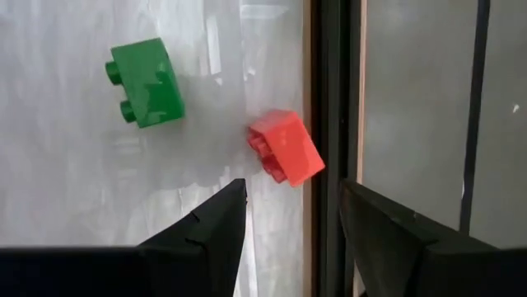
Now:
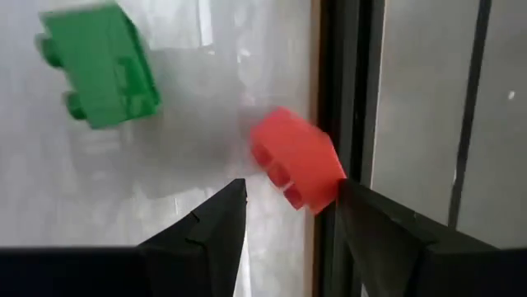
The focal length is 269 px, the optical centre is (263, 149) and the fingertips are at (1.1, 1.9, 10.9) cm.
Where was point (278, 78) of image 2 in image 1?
[277, 91]
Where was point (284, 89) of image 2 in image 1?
[282, 100]
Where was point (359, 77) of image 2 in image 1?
[342, 90]
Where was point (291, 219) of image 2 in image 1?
[290, 210]
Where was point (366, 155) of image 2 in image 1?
[352, 154]
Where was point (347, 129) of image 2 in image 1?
[335, 132]
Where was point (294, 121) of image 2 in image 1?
[286, 119]
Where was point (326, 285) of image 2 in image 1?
[322, 269]
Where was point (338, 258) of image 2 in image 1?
[333, 246]
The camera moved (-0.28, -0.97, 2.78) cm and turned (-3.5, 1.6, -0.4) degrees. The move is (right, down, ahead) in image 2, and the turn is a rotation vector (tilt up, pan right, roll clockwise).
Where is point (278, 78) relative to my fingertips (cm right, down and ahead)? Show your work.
In image 1: (277, 91)
Lens distortion: small
Corrected for the turn = (277, 91) rotated by (3.5, -1.6, 0.4) degrees = (270, 74)
Parallax in x = 270 - 278 = -8 px, too small to triangulate
Depth by eye: about 12.5 cm
Right of the camera = (x - centre x) * depth / focal length = (278 - 263) * 12.5 / 269 = 0.7 cm
Down from the camera = (y - centre y) * depth / focal length = (78 - 149) * 12.5 / 269 = -3.3 cm
Offset = (right, down, depth) - fingertips = (0.7, -3.3, 12.5) - (1.1, 1.9, 10.9) = (-0.4, -5.2, 1.6) cm
Between the fingers? no
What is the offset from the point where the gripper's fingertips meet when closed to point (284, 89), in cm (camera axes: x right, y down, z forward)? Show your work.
In image 1: (282, 100)
Lens distortion: small
Corrected for the turn = (282, 100) rotated by (3.5, -1.6, 0.4) degrees = (275, 83)
Parallax in x = 275 - 284 = -9 px, too small to triangulate
Depth by eye: about 12.7 cm
Right of the camera = (x - centre x) * depth / focal length = (284 - 263) * 12.7 / 269 = 1.0 cm
Down from the camera = (y - centre y) * depth / focal length = (89 - 149) * 12.7 / 269 = -2.8 cm
Offset = (right, down, depth) - fingertips = (1.0, -2.8, 12.7) - (1.1, 1.9, 10.9) = (-0.1, -4.7, 1.8) cm
Between the fingers? no
